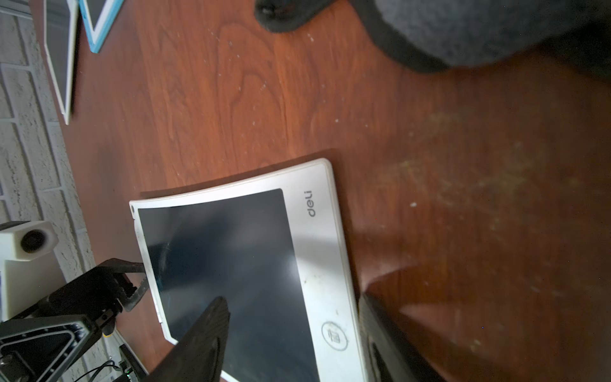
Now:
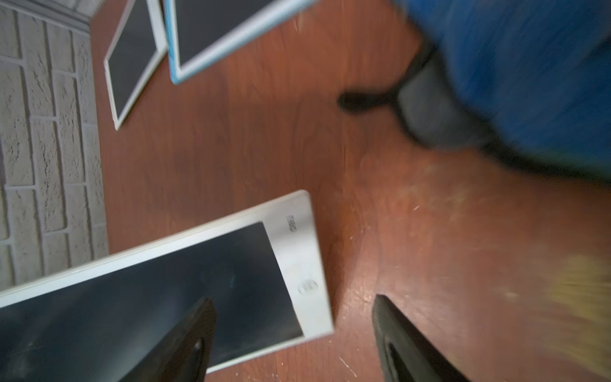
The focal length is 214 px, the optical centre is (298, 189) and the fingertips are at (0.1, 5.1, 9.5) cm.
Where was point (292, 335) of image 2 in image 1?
out of view
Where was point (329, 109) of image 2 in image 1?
[254, 36]
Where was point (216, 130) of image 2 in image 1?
[140, 108]
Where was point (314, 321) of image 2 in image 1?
out of view
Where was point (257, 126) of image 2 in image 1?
[176, 89]
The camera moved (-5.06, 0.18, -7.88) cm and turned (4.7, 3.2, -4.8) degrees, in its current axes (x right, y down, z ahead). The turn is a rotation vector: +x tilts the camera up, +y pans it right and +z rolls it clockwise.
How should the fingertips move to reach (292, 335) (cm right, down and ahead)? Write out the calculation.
In image 1: out of view, so can't triangulate
Depth ≈ 18.9 cm
Right of the camera ≈ -0.4 cm
Down from the camera ≈ 12.0 cm
From the fingertips = (right, down, depth) - fingertips = (-0.4, 12.0, 18.9) - (0.1, 5.1, 9.5) = (-0.5, 6.9, 9.4) cm
If I closed now, would that point be between the fingertips? no
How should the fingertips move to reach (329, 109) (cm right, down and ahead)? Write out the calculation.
In image 1: (254, 36)
Lens distortion: small
With the camera's turn undone = (254, 36) rotated by (-4.7, -3.2, 4.8) degrees = (256, 56)
Shift in x = 256 - 329 = -73 px
Pixels from centre = 256 - 298 = -42 px
Depth = (focal length × move right - pixels from centre × move ahead) / shift = (214 × (-5.06) - (-42) × (-7.88)) / (-73) = (-1082.84 - 330.96) / (-73) = -1413.8 / (-73) = 19.4 cm
Right of the camera ≈ 2.8 cm
Down from the camera ≈ -6.7 cm
From the fingertips = (right, down, depth) - fingertips = (2.8, -6.7, 19.4) - (0.1, 5.1, 9.5) = (2.7, -11.8, 9.9) cm
If I closed now, would that point be between the fingertips? no
